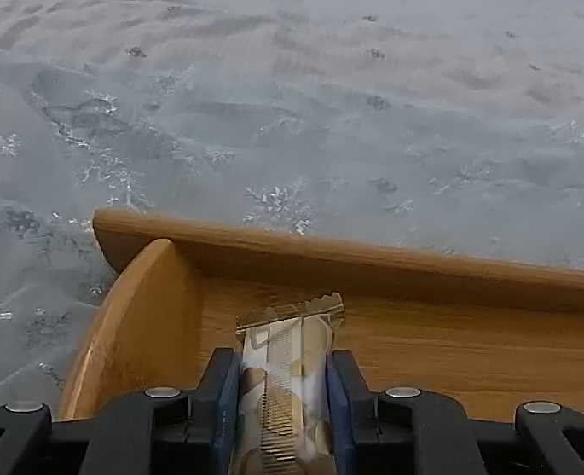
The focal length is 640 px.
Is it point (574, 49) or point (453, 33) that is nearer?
point (453, 33)

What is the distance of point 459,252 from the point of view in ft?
0.954

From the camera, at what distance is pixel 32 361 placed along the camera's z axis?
0.187 metres

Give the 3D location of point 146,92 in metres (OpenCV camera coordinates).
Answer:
(-0.081, -0.080, 0.340)

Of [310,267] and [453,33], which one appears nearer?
[310,267]

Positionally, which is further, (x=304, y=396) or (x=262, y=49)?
(x=262, y=49)

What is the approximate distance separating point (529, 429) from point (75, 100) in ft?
0.916

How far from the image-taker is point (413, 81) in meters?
0.425

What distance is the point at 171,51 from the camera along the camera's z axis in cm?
38.8

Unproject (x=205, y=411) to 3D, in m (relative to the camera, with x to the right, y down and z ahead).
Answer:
(-0.015, 0.031, 0.108)

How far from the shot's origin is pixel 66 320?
0.201 metres

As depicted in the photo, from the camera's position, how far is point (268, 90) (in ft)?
1.206

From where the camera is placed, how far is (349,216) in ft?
0.956

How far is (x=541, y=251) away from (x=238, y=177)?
0.155 meters

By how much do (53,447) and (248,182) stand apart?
0.694 feet

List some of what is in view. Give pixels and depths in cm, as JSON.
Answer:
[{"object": "oval wooden tray", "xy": [462, 279], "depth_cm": 24.6}, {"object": "beige wrapped wafer snack", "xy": [287, 415], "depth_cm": 13.5}]

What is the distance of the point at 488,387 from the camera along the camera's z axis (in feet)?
0.729

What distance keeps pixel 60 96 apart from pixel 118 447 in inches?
10.30
